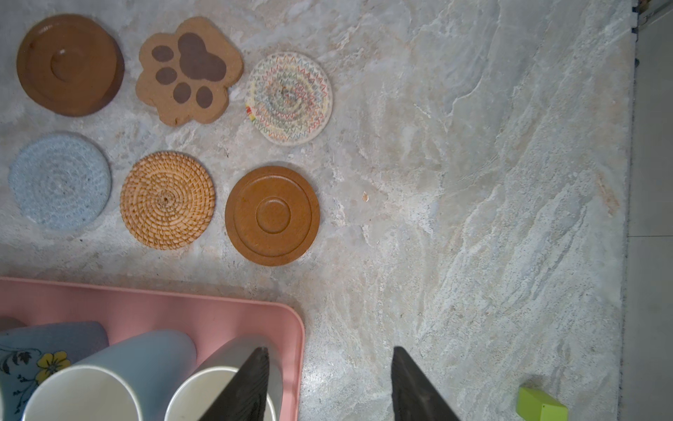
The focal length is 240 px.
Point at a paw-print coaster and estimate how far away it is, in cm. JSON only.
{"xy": [190, 60], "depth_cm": 28.4}
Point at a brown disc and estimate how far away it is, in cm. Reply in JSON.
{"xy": [272, 212], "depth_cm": 27.9}
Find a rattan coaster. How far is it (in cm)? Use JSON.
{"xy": [167, 200], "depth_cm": 27.6}
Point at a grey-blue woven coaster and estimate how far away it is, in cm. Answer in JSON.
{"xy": [59, 173], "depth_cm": 27.0}
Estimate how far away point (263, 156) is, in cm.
28.8
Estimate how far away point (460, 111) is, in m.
0.30
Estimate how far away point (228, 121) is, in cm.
28.8
